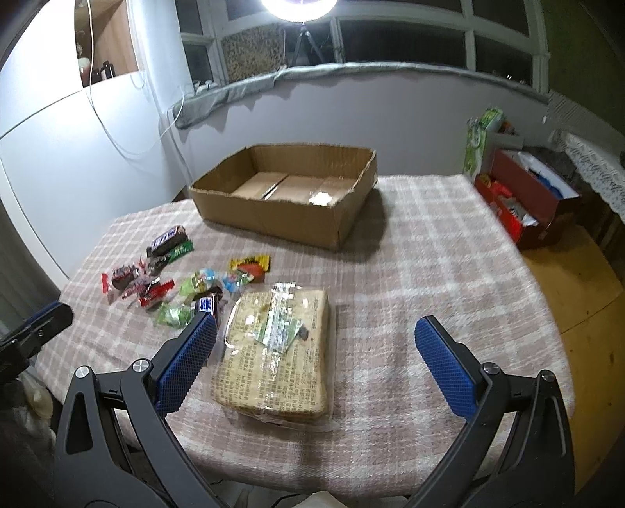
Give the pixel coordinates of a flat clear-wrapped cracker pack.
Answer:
[273,355]

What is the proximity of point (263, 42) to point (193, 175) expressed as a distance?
0.902 meters

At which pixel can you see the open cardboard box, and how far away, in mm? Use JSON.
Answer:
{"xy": [273, 218], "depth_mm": 280}

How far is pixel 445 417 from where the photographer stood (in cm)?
12.5

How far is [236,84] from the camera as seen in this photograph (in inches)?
24.47

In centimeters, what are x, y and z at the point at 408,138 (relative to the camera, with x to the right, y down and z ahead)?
(32.4, -37.3, 72.0)

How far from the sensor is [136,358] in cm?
19.3

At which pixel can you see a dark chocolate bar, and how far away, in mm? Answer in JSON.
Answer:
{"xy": [168, 240], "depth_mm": 323}

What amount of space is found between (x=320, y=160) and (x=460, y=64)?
1530 millimetres

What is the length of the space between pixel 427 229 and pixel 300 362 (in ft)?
0.733

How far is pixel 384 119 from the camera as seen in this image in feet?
2.243

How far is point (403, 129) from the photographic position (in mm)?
702

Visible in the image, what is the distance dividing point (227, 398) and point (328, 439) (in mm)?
78

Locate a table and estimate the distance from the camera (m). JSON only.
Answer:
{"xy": [449, 250], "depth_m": 0.249}

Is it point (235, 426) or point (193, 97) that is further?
point (193, 97)

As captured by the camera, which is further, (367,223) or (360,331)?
(367,223)

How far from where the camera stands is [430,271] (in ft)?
0.762

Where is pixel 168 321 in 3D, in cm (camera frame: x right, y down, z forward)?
(-16.2, 8.3, 22.4)

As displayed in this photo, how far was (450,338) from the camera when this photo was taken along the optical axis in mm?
81

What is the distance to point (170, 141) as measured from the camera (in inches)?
28.82

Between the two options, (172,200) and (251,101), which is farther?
(172,200)
